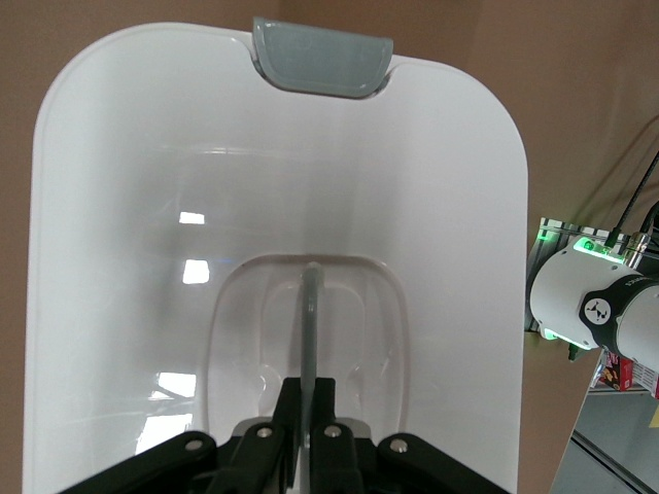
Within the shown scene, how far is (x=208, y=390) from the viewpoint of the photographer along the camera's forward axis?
185 mm

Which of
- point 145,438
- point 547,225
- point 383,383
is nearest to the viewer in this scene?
point 145,438

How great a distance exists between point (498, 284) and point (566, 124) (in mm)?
489

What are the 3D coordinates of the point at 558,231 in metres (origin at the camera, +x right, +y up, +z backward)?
(0.351, 0.032, -0.616)

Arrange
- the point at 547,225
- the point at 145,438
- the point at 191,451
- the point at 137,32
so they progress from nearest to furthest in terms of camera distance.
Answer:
the point at 191,451 < the point at 137,32 < the point at 145,438 < the point at 547,225

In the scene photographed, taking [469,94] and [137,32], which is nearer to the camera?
[137,32]

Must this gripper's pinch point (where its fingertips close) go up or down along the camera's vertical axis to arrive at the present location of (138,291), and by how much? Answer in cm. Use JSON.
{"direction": "up", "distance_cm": 4.5}

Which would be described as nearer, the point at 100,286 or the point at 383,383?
the point at 100,286

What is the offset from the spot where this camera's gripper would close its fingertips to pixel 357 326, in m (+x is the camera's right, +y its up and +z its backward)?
(0.023, 0.025, -0.035)

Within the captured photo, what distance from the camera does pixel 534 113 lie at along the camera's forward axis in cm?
53.7

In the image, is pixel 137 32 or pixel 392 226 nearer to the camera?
pixel 137 32

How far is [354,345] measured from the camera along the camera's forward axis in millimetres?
199

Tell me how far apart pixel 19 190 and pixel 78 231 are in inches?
10.65

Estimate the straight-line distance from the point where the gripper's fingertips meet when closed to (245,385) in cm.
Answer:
3.9

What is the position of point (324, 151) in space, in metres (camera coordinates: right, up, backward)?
(-0.004, 0.045, -0.179)

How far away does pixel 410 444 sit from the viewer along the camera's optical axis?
4.30 inches

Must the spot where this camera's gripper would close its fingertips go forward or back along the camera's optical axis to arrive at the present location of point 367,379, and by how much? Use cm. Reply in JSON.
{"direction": "forward", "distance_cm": 3.6}

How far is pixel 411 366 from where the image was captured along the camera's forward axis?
7.76 inches

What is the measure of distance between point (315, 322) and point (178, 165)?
0.088 meters

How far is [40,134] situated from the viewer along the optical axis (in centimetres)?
14.4

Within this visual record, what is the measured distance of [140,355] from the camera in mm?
173

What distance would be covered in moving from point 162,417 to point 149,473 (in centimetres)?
8.7

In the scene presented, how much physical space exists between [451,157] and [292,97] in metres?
0.077

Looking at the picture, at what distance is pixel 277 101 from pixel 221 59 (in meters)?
0.027

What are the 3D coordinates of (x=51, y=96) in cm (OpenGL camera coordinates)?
(-10.2, 5.6, -14.3)

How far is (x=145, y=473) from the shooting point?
3.81 inches

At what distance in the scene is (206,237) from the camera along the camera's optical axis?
0.179 m
